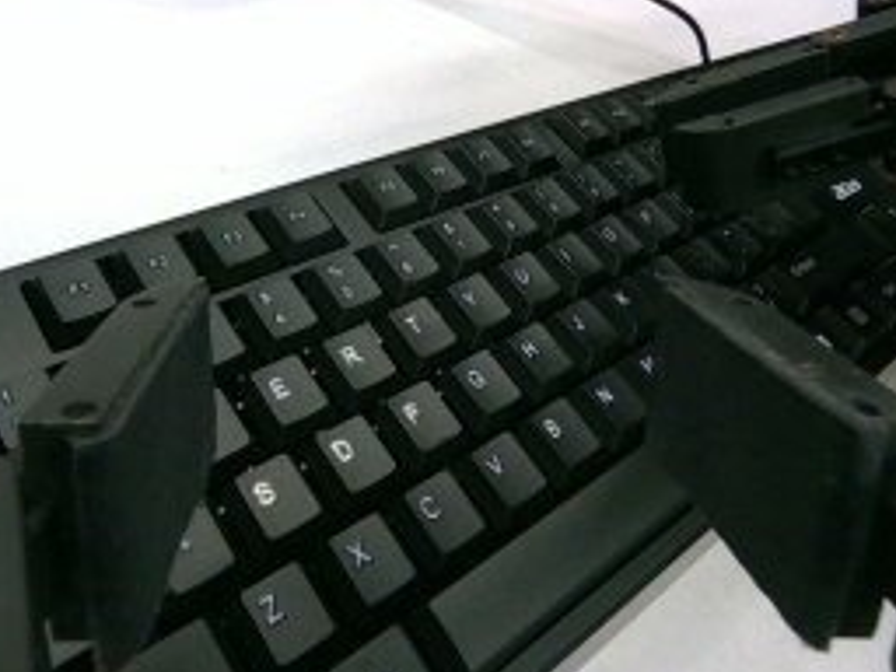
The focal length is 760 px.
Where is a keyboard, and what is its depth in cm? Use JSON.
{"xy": [442, 512], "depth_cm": 15.4}
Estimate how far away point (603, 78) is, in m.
0.323
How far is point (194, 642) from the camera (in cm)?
12.8
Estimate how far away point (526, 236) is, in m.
0.213
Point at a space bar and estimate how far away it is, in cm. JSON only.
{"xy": [519, 589], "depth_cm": 15.0}
